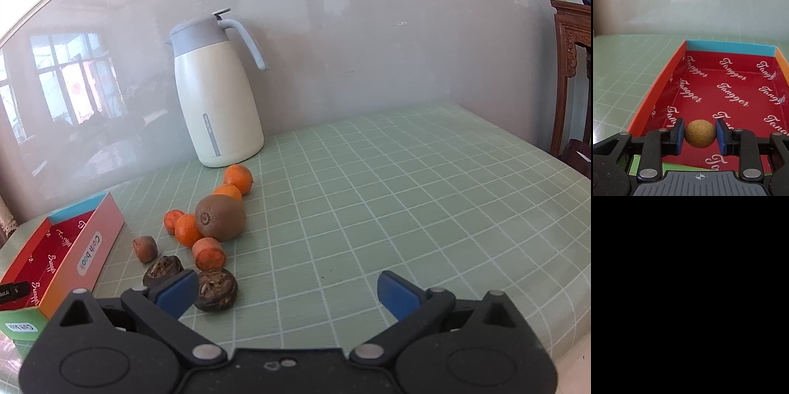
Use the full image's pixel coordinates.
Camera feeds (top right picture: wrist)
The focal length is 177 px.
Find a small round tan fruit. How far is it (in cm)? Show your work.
Location: (700, 133)
Opposite edges: (700, 119), (700, 148)
Span in pixels = 148 - 119 = 29 px
Physical span ≈ 2.1 cm
Depth = focal length × physical span / span in pixels = 177 × 2.1 / 29 = 12.8 cm
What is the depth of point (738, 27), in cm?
50.3
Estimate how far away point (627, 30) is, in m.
0.583
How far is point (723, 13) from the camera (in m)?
0.491
